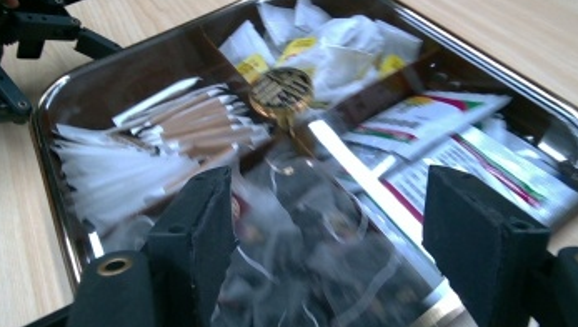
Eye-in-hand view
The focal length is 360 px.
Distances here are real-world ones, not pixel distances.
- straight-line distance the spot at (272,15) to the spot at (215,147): 13.4 centimeters
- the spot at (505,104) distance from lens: 20.4 centimeters
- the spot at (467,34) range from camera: 33.0 centimeters
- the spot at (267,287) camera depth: 15.3 centimeters
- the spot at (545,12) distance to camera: 33.6 centimeters
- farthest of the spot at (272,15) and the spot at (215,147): The spot at (272,15)
